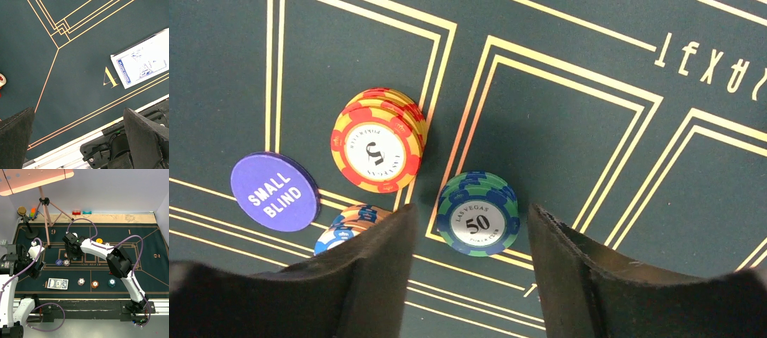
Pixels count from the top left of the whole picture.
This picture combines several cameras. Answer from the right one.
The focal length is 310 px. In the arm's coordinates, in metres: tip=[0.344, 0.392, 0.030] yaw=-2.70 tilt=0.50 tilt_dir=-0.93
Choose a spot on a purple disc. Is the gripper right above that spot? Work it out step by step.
Purple disc: at (276, 192)
Spot straight below the gripper: (469, 227)
Gap right in the picture ~ -0.106 m
Gap up in the picture ~ 0.010 m
Picture right, in the arm's axes = (cos(yaw), sin(yaw)) = (cos(-2.70), sin(-2.70)) = (-0.904, -0.427)
Picture up, in the arm's axes = (-sin(yaw), cos(yaw)) = (0.427, -0.904)
Move = gap right * picture right + gap up * picture up = -0.106 * (-0.904, -0.427) + 0.010 * (0.427, -0.904) = (0.100, 0.036) m
Target = tip + move = (0.344, 0.392) + (0.100, 0.036) = (0.444, 0.428) m
Distance to move = sqrt(0.100**2 + 0.036**2) = 0.106 m
Lined up (within 0.02 m)? 0.106 >= 0.02, so no
